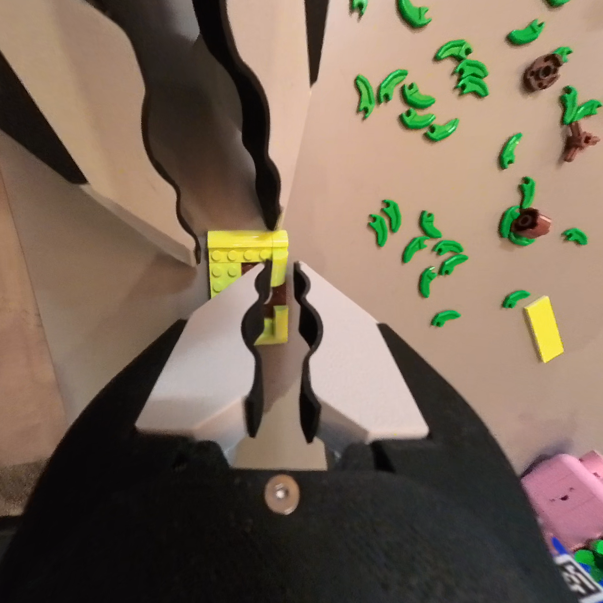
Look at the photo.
<question>Depth of point column 391, row 270 from the viewer?
(A) 8.9 cm (B) 35.4 cm (C) 4.5 cm (D) 17.8 cm</question>
<answer>D</answer>
<question>Tell me the distance between the camera and point column 158, row 104.
(A) 12.6 cm (B) 46.8 cm (C) 24.3 cm</question>
<answer>A</answer>
<question>Estimate how far from the lens point column 78, row 335 is.
(A) 14.6 cm (B) 30.9 cm</question>
<answer>A</answer>
<question>Is the camera more than 3 cm away from point column 294, row 10?
(A) No (B) Yes</question>
<answer>B</answer>
<question>Of point column 445, row 326 and point column 117, row 129, which lies nearer to the camera?
(A) point column 445, row 326 (B) point column 117, row 129</question>
<answer>B</answer>
<question>From where this photo was taken, how far away is point column 372, row 276?
(A) 60.9 cm (B) 40.3 cm (C) 26.6 cm (D) 17.6 cm</question>
<answer>D</answer>
<question>Distance between point column 117, row 129 and point column 158, row 104 please
(A) 23.1 cm (B) 7.2 cm (C) 41.3 cm (D) 12.9 cm</question>
<answer>B</answer>
